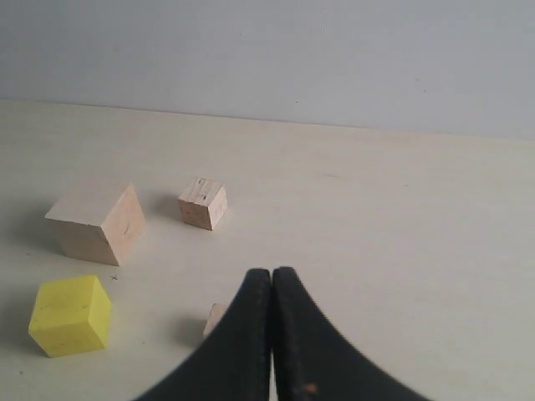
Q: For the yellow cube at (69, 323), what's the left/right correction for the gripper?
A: left by 19.8 cm
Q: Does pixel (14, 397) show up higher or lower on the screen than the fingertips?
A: lower
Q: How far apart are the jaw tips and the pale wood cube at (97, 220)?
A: 42.9 cm
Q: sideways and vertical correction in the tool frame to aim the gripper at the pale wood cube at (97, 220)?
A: left by 20.0 cm and down by 14.1 cm
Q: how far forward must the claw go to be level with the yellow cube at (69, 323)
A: 24.7 cm
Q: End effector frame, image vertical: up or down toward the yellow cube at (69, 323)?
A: down
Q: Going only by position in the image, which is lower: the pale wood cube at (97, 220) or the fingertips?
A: the fingertips
